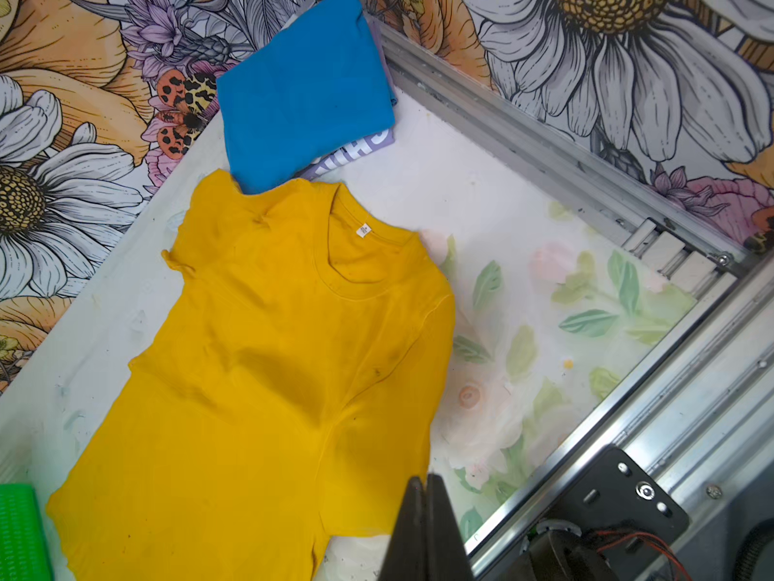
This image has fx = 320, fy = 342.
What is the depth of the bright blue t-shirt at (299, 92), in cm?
45.4
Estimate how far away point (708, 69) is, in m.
0.224
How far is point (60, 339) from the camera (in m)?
0.589
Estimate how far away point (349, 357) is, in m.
0.373
